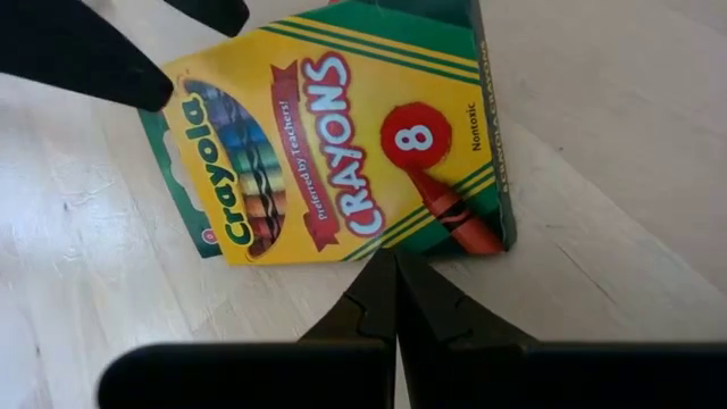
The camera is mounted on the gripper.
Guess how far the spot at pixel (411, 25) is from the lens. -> Roughly 85 mm.
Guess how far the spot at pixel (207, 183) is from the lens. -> Roughly 117 mm.
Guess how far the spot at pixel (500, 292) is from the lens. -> Roughly 97 mm.
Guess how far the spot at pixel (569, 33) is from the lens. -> Roughly 102 mm.
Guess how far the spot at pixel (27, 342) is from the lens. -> Roughly 186 mm.
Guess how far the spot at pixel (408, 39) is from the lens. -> Roughly 86 mm.
